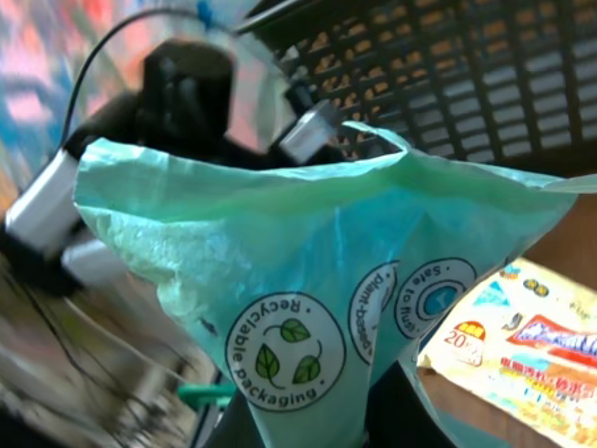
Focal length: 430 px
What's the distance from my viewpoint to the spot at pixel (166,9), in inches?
~34.7 in

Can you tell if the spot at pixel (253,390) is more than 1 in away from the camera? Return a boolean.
true

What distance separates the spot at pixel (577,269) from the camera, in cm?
~35.7 cm

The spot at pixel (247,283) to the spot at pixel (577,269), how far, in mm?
~385 mm

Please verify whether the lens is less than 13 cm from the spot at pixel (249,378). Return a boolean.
true

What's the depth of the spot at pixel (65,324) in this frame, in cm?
~146.4 cm

